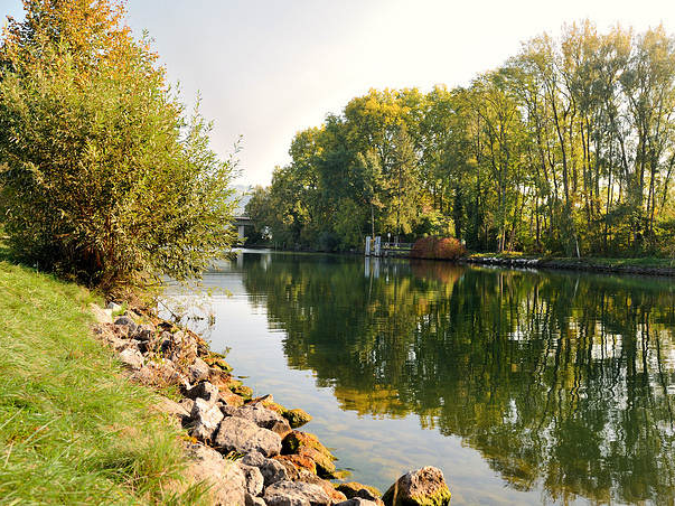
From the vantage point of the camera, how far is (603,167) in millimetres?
45491

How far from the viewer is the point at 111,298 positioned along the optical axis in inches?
502

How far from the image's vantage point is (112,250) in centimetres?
1189

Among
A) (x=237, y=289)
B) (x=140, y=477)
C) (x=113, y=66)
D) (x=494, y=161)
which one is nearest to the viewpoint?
(x=140, y=477)

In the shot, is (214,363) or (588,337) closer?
(214,363)

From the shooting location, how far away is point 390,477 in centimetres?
608

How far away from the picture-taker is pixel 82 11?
19.6 meters

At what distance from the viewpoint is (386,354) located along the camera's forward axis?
11.9m

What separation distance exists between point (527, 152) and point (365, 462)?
5244 centimetres

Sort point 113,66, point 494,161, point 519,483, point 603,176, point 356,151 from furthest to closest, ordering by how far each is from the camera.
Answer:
point 356,151
point 494,161
point 603,176
point 113,66
point 519,483

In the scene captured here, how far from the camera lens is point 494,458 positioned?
6523 mm

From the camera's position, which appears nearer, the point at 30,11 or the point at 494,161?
the point at 30,11

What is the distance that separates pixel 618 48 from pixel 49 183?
44.7m

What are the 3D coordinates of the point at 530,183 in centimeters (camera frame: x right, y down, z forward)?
(2126, -773, 5653)

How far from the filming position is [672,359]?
1167 cm

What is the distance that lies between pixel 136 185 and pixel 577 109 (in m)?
45.2

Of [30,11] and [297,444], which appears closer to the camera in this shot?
[297,444]

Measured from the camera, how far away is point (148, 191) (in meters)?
10.8

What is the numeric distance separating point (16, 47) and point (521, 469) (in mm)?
17584

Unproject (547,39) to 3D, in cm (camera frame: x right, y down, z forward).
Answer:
(1841, -1866, 4477)

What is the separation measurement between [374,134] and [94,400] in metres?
66.9

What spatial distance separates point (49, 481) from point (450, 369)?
341 inches

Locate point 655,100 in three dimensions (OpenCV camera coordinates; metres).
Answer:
(25.63, -12.32, 41.12)
